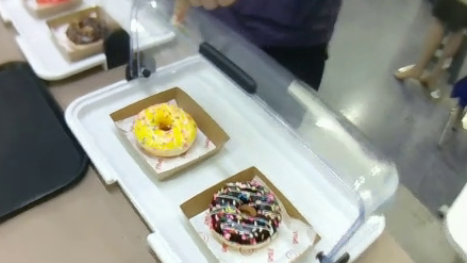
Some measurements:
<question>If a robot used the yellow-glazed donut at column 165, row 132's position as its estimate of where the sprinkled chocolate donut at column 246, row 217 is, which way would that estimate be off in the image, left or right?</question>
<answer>left</answer>
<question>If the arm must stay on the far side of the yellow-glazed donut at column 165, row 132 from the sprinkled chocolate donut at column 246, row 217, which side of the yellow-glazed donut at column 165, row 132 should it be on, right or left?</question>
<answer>left</answer>
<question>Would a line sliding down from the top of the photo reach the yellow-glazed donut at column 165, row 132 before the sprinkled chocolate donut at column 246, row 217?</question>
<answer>yes</answer>
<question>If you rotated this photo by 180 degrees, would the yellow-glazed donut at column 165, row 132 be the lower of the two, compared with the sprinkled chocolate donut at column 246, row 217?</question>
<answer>yes</answer>
